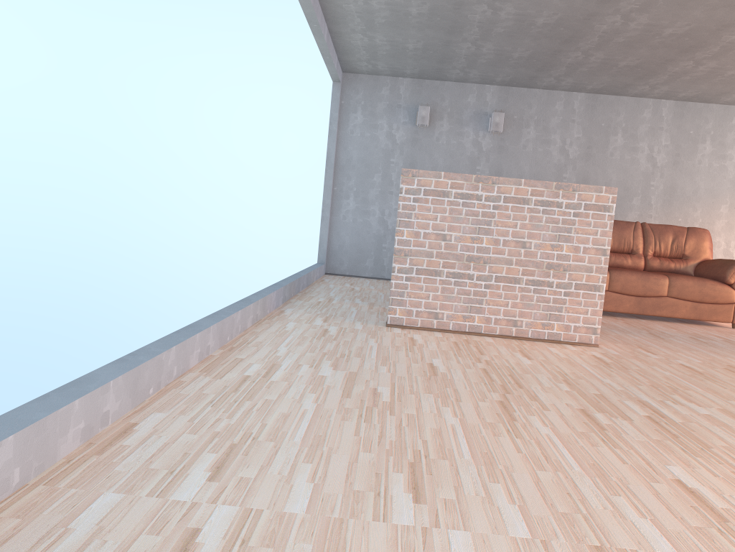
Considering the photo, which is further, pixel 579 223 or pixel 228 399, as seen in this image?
pixel 579 223

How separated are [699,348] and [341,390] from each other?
3209 millimetres

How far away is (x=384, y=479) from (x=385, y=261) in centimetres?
624

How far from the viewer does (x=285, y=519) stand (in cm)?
143

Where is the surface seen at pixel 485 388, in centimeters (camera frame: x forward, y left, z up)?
(281, -52, -50)

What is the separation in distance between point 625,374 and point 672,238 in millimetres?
3935

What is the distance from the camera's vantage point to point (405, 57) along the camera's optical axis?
6.78 metres

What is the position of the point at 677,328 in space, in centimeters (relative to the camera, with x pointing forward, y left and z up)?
(572, -279, -47)

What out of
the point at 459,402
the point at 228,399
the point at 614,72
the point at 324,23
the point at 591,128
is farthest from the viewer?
the point at 591,128

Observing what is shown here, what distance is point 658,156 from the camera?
7.67 metres

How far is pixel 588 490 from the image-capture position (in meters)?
1.76

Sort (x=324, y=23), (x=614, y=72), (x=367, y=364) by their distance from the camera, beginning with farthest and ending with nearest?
(x=614, y=72), (x=324, y=23), (x=367, y=364)

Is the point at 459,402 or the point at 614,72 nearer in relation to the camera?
the point at 459,402

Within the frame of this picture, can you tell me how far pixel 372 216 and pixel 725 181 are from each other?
4.27 metres

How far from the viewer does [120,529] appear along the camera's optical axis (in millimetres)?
1317

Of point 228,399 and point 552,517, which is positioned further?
point 228,399

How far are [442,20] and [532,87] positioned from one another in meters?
2.50

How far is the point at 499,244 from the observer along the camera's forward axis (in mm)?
4202

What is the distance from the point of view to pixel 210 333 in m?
2.95

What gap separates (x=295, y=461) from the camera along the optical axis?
1.77 metres

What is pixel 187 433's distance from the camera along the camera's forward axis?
1909 mm

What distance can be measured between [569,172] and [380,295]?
10.4ft

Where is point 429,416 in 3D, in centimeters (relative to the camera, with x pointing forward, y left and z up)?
(231, -23, -51)
